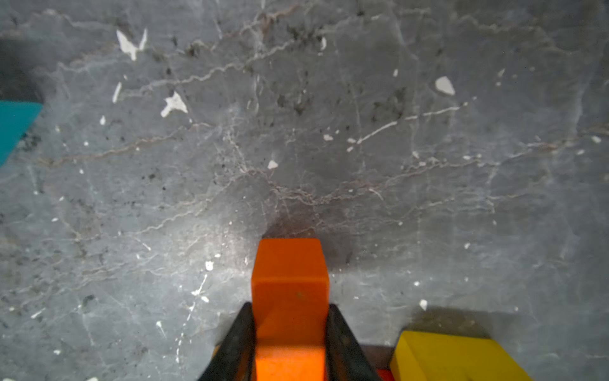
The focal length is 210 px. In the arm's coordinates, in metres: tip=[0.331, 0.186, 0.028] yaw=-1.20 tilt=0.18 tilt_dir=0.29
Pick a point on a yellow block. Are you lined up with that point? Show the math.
Yellow block: pixel (430, 356)
Where the gripper would land: (297, 312)
Error right in the image ~ 0.071 m
Error up in the image ~ -0.033 m
Image right, in the arm's axes = (cos(yaw), sin(yaw)) = (cos(-1.20), sin(-1.20)) = (0.362, -0.932)
Image up, in the arm's axes = (-sin(yaw), cos(yaw)) = (0.932, 0.362)
Move = error right * image right + error up * image up = 0.071 * (0.362, -0.932) + (-0.033) * (0.932, 0.362) = (-0.005, -0.078) m
Target = tip + move = (0.331, 0.186) + (-0.005, -0.078) = (0.326, 0.108) m
Length of the move = sqrt((-0.005)**2 + (-0.078)**2) = 0.078 m
Lined up (within 0.02 m)? 0.078 >= 0.02, so no
